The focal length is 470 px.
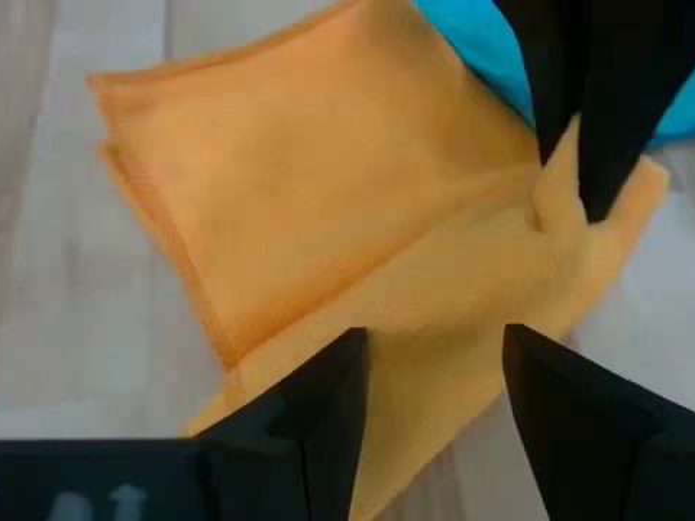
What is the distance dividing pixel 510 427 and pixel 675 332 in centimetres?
7.8

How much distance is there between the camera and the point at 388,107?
0.668ft

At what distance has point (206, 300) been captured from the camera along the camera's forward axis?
15.9 cm

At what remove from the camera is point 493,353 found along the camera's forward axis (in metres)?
0.127

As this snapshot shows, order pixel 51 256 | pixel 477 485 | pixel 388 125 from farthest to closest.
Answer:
1. pixel 388 125
2. pixel 51 256
3. pixel 477 485

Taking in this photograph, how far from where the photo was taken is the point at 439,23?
0.221 m

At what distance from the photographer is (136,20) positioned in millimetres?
219

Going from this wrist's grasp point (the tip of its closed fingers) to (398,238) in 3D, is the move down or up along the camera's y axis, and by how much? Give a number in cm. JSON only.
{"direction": "up", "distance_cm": 2.8}

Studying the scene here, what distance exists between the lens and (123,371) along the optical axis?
0.488 ft

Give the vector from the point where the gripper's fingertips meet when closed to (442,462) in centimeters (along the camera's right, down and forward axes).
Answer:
(0.9, 4.2, 3.3)

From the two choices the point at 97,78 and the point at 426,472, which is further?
the point at 97,78

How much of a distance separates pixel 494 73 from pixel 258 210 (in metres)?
0.124

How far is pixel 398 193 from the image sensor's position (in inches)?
7.24

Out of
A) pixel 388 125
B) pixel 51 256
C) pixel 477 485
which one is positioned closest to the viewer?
pixel 477 485

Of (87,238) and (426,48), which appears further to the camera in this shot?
(426,48)

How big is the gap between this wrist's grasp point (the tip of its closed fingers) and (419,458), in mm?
41

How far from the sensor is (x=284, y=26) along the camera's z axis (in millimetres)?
225

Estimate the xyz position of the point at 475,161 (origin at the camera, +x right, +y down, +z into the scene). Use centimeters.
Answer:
(5.4, -4.2, 19.4)

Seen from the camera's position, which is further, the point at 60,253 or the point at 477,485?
the point at 60,253

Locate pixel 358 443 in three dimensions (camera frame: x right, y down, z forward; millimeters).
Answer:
(2, 35, 90)

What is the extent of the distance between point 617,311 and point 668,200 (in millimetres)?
65

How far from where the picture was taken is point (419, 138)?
0.198 metres

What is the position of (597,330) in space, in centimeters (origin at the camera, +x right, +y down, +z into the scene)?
(9.2, 2.6, 16.4)

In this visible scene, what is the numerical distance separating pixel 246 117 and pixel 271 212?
4.6cm

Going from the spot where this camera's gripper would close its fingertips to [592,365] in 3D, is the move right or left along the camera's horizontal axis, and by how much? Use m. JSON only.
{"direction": "right", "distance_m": 0.023}

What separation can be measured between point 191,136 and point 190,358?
8.8 cm
